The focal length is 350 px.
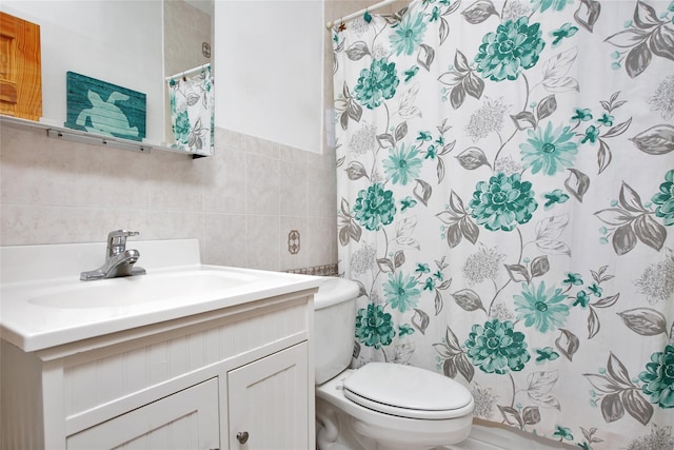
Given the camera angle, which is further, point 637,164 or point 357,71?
point 357,71

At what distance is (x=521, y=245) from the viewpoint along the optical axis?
1224 mm

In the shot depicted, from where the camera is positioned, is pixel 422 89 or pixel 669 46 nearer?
pixel 669 46

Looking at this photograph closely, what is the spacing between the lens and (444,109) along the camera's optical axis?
1.37 m

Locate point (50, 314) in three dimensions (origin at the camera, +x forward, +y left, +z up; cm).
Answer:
(54, 43, -14)

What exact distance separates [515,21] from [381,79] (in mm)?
530

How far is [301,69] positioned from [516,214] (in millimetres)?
1088

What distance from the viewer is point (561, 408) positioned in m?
1.18

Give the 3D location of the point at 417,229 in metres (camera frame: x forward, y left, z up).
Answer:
(1.44, -0.33, -0.02)

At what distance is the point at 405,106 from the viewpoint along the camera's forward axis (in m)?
1.46

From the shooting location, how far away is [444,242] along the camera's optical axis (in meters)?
1.37

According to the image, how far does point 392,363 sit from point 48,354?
49.1 inches

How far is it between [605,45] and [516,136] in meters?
0.35

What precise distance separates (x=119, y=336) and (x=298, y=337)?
1.42 ft

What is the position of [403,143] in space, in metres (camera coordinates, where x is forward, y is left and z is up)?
(1.47, -0.28, 0.34)

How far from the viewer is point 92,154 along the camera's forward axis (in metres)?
0.91

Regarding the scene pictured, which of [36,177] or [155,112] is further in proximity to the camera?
[155,112]

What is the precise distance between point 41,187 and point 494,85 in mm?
1390

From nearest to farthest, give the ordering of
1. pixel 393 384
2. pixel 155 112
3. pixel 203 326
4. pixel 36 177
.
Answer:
pixel 203 326, pixel 36 177, pixel 155 112, pixel 393 384

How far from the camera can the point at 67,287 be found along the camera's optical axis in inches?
30.9

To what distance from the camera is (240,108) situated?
4.25ft

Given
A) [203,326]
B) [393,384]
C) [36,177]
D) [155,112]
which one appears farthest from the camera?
[393,384]

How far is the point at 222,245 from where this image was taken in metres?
1.22
